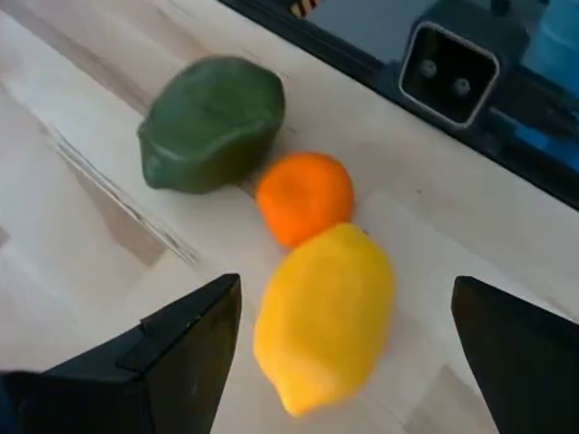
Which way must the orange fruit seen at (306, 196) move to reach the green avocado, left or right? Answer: left
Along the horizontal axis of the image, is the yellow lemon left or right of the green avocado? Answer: right
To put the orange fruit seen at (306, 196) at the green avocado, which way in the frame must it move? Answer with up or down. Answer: up
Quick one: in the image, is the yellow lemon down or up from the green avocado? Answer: down
